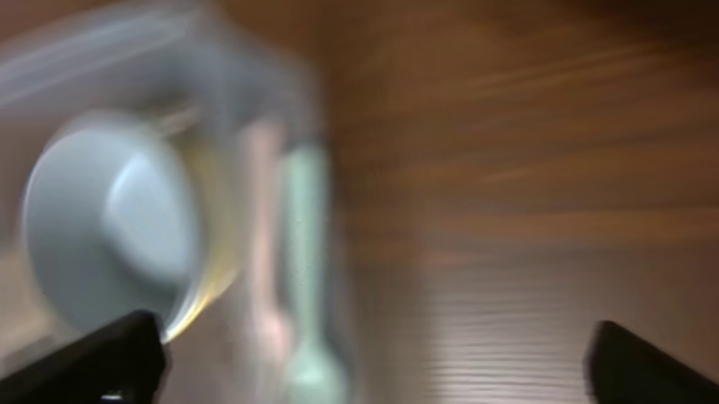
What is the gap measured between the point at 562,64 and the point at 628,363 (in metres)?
0.16

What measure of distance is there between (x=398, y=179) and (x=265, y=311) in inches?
4.50

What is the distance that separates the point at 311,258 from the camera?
0.27 m

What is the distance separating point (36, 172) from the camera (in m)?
0.26

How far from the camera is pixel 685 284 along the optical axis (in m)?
0.20

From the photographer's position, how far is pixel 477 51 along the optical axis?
0.732 ft

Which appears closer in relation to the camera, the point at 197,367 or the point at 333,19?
the point at 333,19

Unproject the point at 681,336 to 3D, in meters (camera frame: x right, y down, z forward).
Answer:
(0.137, 0.057, 0.202)

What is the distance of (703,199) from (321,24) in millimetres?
197

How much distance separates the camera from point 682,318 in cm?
20.1

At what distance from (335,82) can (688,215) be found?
0.576ft

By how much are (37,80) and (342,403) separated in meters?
0.22

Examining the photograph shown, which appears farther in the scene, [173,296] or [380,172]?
[173,296]

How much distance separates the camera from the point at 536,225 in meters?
0.22

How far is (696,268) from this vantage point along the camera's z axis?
0.20m

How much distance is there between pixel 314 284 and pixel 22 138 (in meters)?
0.18

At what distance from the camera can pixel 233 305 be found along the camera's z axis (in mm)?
296

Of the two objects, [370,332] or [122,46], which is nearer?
[122,46]

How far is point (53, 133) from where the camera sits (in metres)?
0.28

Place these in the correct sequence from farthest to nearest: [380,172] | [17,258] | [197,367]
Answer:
1. [197,367]
2. [17,258]
3. [380,172]

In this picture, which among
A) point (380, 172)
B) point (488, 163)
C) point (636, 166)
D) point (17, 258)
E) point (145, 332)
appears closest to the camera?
point (145, 332)

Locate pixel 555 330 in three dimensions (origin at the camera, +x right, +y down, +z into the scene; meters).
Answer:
(0.091, 0.060, 0.223)

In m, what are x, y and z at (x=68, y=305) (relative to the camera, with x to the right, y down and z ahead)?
(-0.163, 0.058, 0.274)
